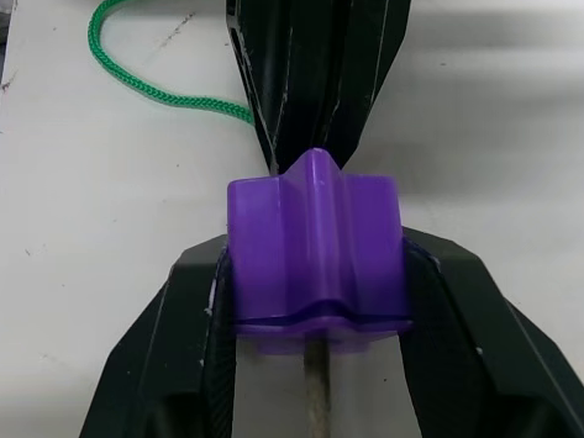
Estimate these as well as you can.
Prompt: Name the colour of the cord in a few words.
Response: Bright green

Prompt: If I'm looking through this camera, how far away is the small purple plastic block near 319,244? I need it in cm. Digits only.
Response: 7.8

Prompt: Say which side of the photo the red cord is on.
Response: The cord is green, not red, and it is at the upper left of the photo.

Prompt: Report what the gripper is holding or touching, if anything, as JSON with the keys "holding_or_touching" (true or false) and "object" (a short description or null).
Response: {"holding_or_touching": true, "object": "purple plastic piece with a pointed ridge"}

